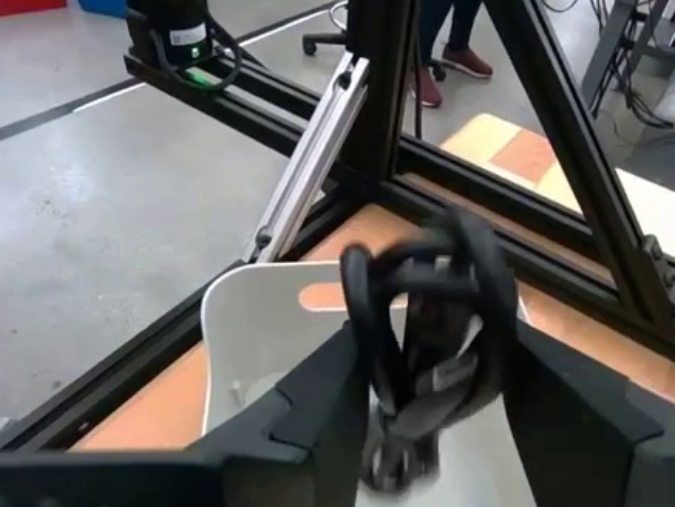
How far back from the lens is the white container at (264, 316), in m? 0.233 metres
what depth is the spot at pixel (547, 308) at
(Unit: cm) 31.2 centimetres
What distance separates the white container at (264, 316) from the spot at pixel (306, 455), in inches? 7.0 inches
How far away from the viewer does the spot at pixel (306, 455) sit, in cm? 5.8 centimetres
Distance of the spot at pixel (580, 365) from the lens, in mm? 78 millimetres
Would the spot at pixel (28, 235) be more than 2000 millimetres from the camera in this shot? no
